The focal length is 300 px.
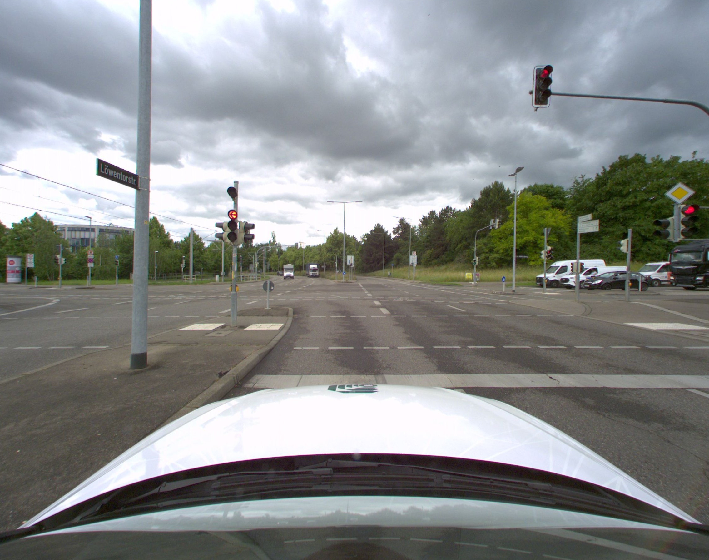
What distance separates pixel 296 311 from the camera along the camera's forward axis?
11.3m

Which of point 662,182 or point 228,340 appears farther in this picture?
point 662,182

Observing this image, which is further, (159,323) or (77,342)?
(159,323)

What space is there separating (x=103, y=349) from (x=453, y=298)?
15.0 m

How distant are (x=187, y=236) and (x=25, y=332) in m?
69.1

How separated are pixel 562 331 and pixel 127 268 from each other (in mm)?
68402

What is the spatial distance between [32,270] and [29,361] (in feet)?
186

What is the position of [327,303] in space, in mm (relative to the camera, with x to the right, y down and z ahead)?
(-1266, 1069, 14137)

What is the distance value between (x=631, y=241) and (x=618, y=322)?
7.94 meters

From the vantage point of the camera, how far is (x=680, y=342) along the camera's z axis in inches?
254

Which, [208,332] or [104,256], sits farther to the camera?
[104,256]

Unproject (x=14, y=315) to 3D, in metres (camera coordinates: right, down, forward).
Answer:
(-12.77, 1.31, 11.15)

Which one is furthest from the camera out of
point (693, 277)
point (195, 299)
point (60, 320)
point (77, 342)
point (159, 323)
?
point (693, 277)

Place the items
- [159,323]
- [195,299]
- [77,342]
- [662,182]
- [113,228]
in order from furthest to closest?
[113,228] > [662,182] > [195,299] > [159,323] > [77,342]

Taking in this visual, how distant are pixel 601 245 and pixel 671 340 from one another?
48419 millimetres

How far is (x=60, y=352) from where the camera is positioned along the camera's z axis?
18.9ft

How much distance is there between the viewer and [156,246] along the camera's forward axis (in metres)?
50.1

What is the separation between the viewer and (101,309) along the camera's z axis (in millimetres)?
12730

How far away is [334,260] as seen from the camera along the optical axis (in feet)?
200

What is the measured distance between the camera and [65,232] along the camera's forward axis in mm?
67517

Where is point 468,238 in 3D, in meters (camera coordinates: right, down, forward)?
(24.30, -8.84, 65.05)

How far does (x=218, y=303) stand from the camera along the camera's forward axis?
566 inches

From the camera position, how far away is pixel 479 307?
1252 cm
